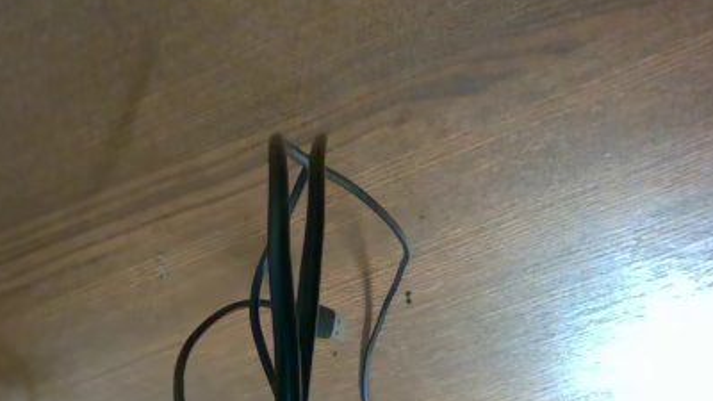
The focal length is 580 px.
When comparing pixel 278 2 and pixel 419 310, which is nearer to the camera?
pixel 278 2

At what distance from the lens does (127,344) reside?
34.1cm

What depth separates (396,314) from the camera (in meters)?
0.34

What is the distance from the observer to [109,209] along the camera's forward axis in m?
0.33

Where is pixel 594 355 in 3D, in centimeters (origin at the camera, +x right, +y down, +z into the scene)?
(13.7, 9.1, 34.5)

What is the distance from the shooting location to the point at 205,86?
324mm

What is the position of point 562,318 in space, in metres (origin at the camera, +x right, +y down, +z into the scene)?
(0.118, 0.068, 0.342)

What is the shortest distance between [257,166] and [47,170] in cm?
12.7

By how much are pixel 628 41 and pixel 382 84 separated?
13.0 cm

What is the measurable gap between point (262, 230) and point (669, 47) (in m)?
0.24

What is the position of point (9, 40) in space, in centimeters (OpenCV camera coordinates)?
(-19.9, -9.3, 31.9)

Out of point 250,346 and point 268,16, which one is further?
point 250,346

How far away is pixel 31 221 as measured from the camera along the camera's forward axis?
33.1 centimetres

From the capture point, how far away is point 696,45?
0.33 m

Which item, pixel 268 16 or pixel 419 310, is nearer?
pixel 268 16

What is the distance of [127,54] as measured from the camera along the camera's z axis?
321mm

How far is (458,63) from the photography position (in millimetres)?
325

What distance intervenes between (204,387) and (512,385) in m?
0.19

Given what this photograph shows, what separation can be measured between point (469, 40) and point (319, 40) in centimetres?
8.0

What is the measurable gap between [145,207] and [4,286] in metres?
0.11

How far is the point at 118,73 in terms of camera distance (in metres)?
0.32
